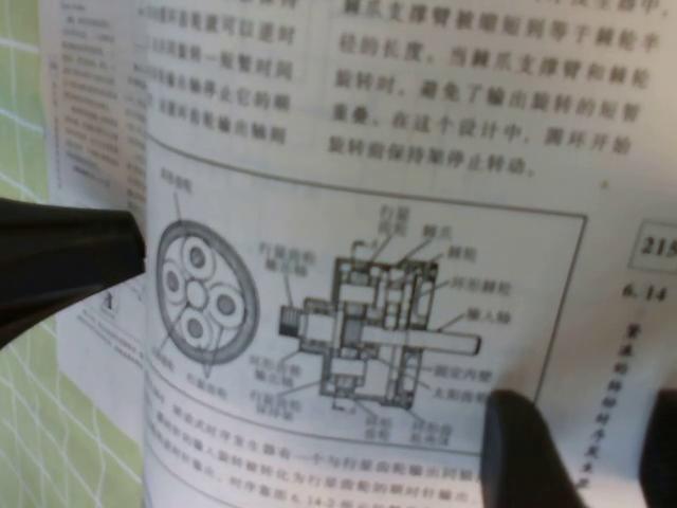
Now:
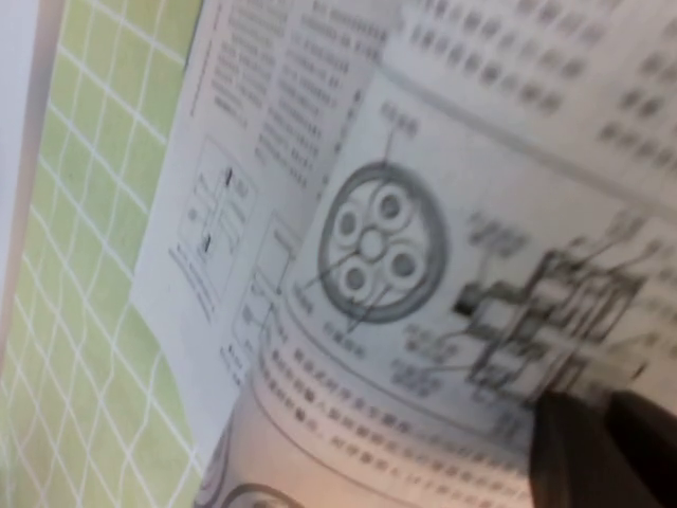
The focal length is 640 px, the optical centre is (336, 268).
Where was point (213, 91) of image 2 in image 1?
[70, 161]
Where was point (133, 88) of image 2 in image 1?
[13, 167]
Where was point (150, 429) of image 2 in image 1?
[108, 473]
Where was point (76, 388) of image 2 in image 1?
[44, 452]
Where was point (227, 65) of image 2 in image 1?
[75, 133]
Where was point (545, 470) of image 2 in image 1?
on the gripper
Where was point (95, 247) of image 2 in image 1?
hidden
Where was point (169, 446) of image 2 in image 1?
[126, 484]
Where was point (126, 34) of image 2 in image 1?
out of view
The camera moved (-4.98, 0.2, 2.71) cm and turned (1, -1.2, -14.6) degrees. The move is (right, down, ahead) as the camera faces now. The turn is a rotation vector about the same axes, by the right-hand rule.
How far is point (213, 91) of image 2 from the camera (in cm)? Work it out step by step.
Match in image 1: (70, 161)
Lens distortion: small
Without the rotation = (70, 161) rotated by (-1, 1.2, 14.6) degrees = (120, 112)
Parallax in x = 120 - 213 = -93 px
Pixels from centre = 120 - 336 = -216 px
Depth = (focal length × move right - pixels from centre × move ahead) / parallax = (640 × (-4.98) - (-216) × 2.71) / (-93) = (-3187.2 - (-585.36)) / (-93) = -2601.84 / (-93) = 28.0 cm
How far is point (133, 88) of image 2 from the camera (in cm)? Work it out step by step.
Match in image 1: (13, 167)
Lens distortion: small
Without the rotation = (13, 167) rotated by (-1, 1.2, 14.6) degrees = (64, 104)
Parallax in x = 64 - 133 = -69 px
Pixels from centre = 64 - 336 = -272 px
Depth = (focal length × move right - pixels from centre × move ahead) / parallax = (640 × (-4.98) - (-272) × 2.71) / (-69) = (-3187.2 - (-737.12)) / (-69) = -2450.08 / (-69) = 35.5 cm
